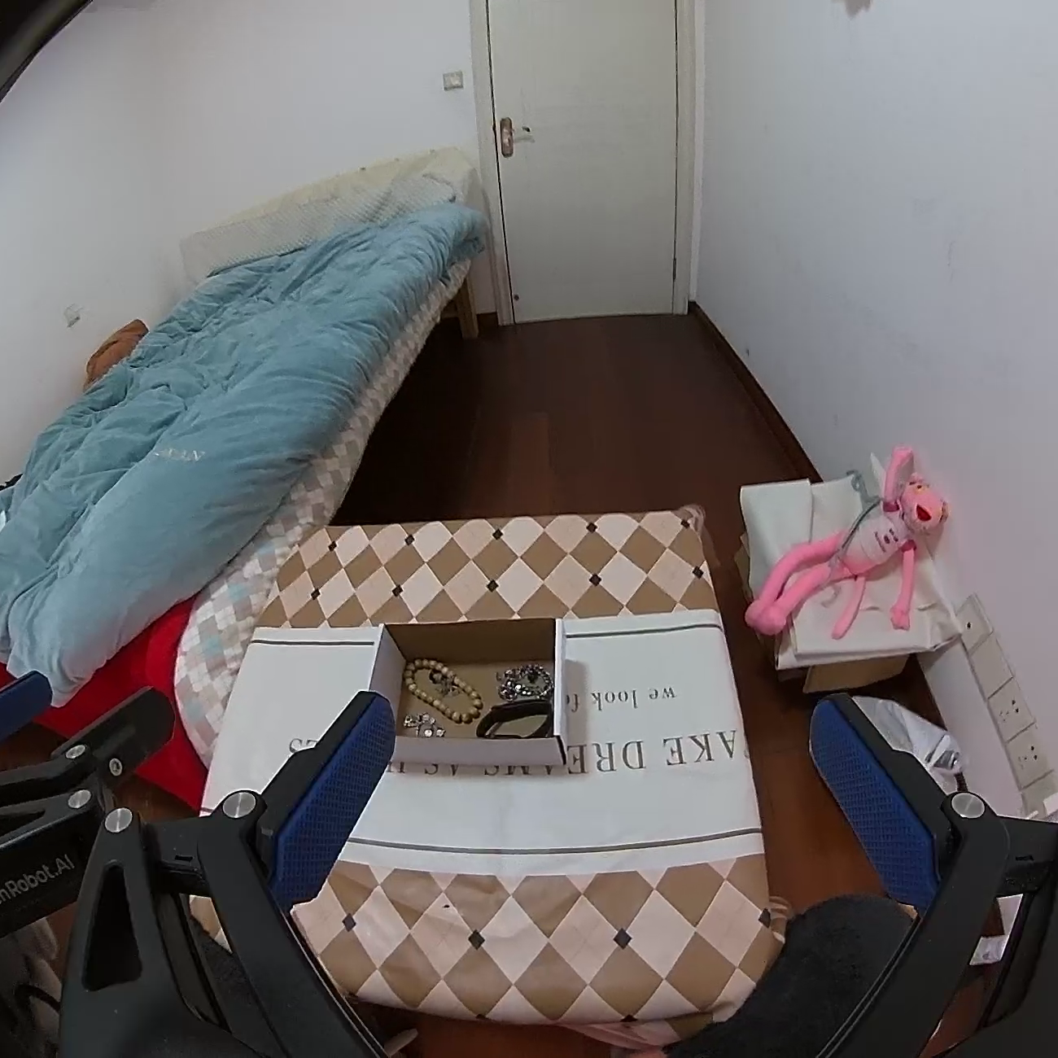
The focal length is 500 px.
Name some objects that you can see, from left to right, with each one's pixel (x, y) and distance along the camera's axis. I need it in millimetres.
- white cardboard box: [290, 684], 482 mm
- silver jewelry: [424, 725], 456 mm
- silver jewelry: [439, 674], 489 mm
- black wristband: [500, 714], 454 mm
- silver jewelry: [525, 681], 491 mm
- pink plush toy: [911, 509], 758 mm
- white plastic bag: [940, 754], 636 mm
- white power outlet: [971, 615], 701 mm
- white power outlet: [991, 670], 644 mm
- white power outlet: [1010, 711], 587 mm

